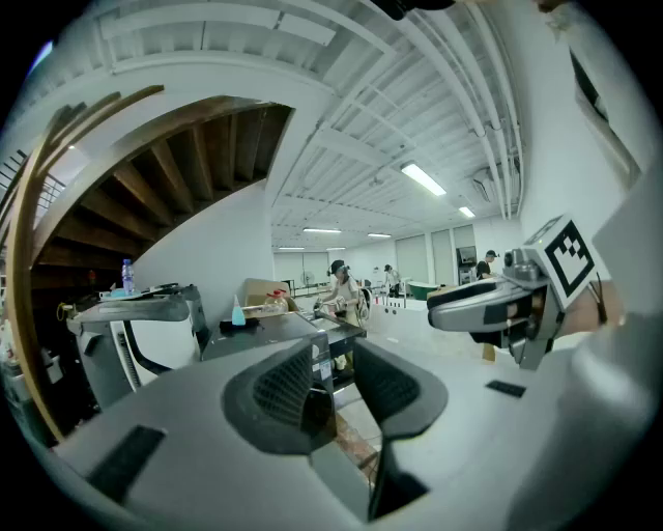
I'd like to know which is nearer the camera: the spot at (406, 225) or the washer at (263, 330).
=> washer at (263, 330)
Of the two, the spot at (457, 253) and the spot at (234, 276), which is closest to the camera?
=> spot at (234, 276)
How far away from the viewer does the spot at (425, 213) sit in centimetres? Round it. Just the number.
=> 406
I need to know: is the spot at (395, 196) over 540cm from the camera? (yes/no)
=> No
What's the z-distance of the spot at (304, 148) from the camera in centimetres? Round it. Just the number.
=> 135
Give me the range from the camera to the spot at (314, 318). Use centimetres. Round it. Just the number.
=> 197
